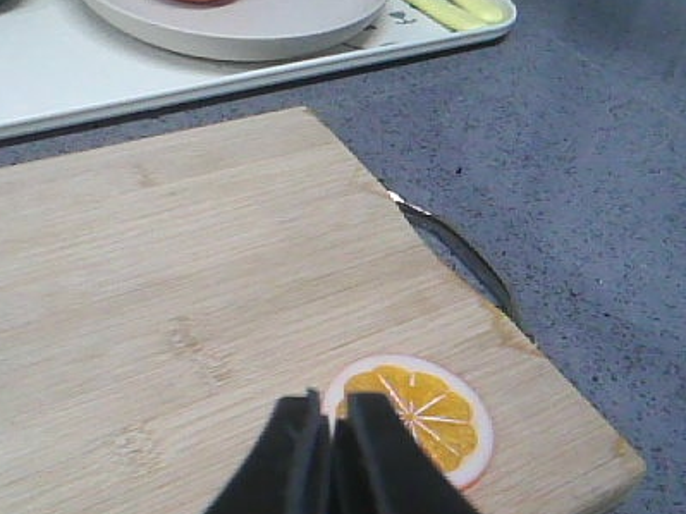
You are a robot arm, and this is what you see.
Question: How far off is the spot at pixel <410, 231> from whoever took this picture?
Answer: around 36.6 centimetres

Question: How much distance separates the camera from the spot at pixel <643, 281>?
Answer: around 38.6 centimetres

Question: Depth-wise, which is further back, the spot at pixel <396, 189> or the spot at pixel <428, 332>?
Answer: the spot at pixel <396, 189>

